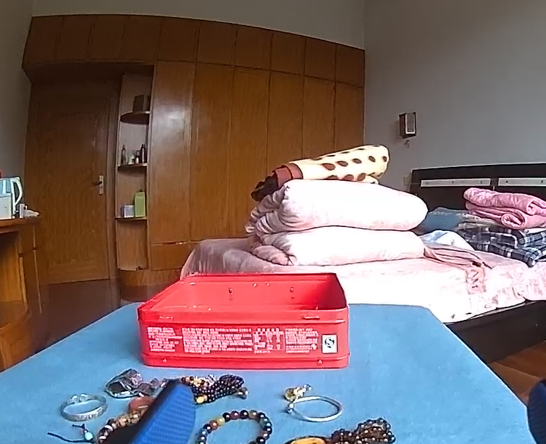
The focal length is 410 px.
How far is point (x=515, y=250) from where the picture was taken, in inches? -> Roughly 66.0 in.
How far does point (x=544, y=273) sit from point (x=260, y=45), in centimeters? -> Roughly 336.9 cm.
